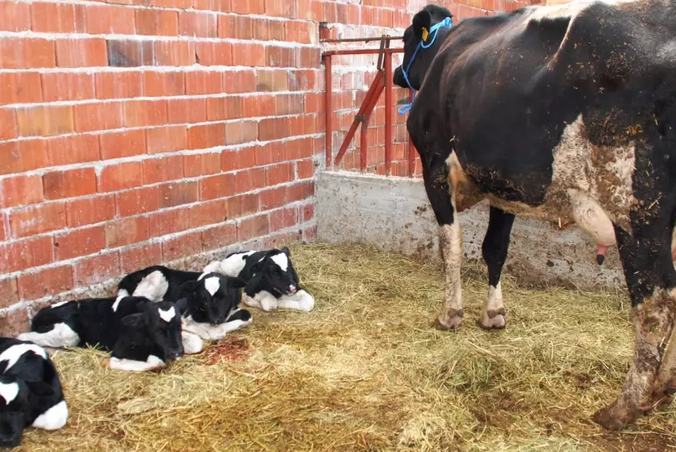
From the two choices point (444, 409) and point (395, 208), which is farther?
point (395, 208)

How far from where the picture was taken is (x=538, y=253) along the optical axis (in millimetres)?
5384

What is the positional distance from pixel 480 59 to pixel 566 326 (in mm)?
1894

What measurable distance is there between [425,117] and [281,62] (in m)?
2.15

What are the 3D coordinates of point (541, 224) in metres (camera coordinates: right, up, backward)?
(1.54, 0.01, -5.31)

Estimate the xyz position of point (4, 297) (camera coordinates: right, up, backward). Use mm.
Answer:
(-2023, -431, -4197)

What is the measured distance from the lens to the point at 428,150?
451cm

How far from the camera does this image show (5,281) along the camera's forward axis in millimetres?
4186

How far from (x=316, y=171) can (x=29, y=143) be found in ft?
9.82

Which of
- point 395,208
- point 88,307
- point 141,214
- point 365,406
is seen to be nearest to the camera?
point 365,406

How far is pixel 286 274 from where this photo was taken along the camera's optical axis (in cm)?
496

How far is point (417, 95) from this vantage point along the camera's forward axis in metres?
4.59

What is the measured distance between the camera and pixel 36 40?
4.19m

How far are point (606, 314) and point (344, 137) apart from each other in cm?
313

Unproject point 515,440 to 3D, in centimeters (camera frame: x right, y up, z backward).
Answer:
(82, -100, -322)

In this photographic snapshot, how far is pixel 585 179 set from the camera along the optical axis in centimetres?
331

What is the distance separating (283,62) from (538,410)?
3896 millimetres

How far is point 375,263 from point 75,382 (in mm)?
2914

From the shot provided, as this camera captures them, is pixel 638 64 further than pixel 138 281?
No

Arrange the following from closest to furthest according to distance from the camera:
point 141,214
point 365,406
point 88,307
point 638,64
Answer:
1. point 638,64
2. point 365,406
3. point 88,307
4. point 141,214

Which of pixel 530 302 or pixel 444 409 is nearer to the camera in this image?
pixel 444 409

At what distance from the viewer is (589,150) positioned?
10.6ft

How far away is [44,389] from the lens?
3230 mm
